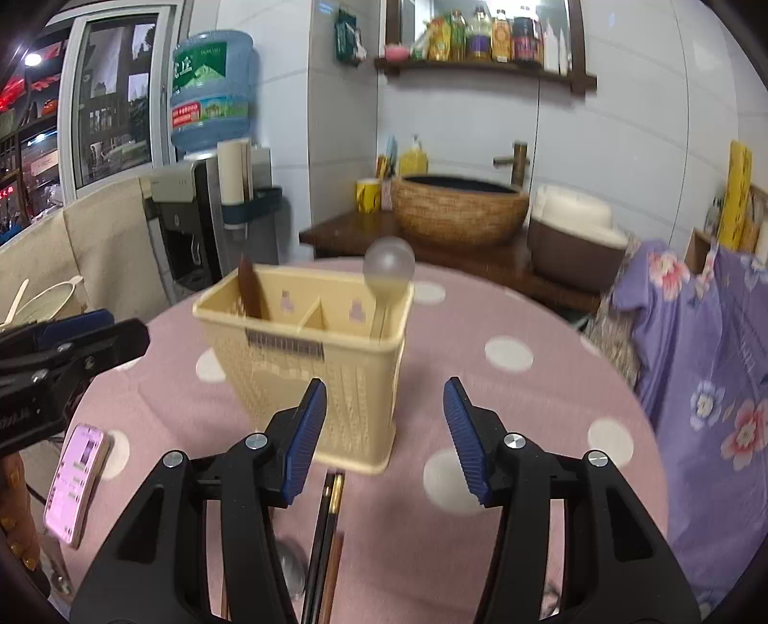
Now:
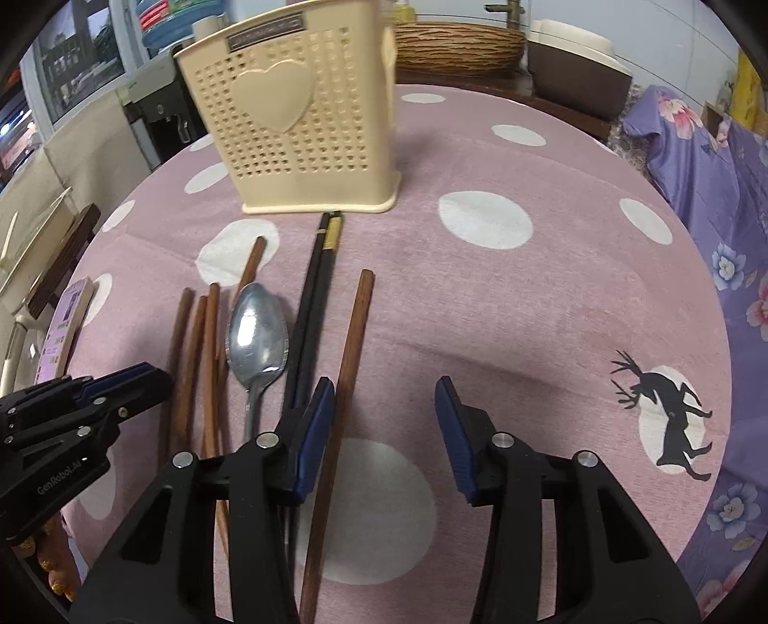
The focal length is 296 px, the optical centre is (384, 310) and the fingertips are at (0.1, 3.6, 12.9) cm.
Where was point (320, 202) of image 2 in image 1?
[326, 454]
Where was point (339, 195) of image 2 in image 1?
[342, 452]
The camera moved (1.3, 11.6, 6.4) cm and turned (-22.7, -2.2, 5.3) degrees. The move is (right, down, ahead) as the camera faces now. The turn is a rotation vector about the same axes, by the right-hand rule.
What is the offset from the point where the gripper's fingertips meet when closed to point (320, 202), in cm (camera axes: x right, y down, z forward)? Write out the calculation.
Match in image 1: (326, 454)
Lens distortion: too large to triangulate
Estimated depth ≈ 21.0 cm
Right of the camera ≈ -4.9 cm
Down from the camera ≈ -8.2 cm
Offset = (right, down, depth) - fingertips = (-4.9, -8.2, 21.0) - (0.1, 3.6, 12.9) = (-5.0, -11.8, 8.1) cm
If I closed now, would that point be between the fingertips? no
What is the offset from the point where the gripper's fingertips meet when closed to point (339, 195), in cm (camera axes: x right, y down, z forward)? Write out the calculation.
Match in image 1: (342, 452)
Lens distortion: too large to triangulate
Estimated depth ≈ 20.2 cm
Right of the camera ≈ -3.3 cm
Down from the camera ≈ -8.4 cm
Offset = (right, down, depth) - fingertips = (-3.3, -8.4, 20.2) - (0.1, 3.6, 12.9) = (-3.4, -12.0, 7.3) cm
If I closed now, would that point be between the fingertips? no
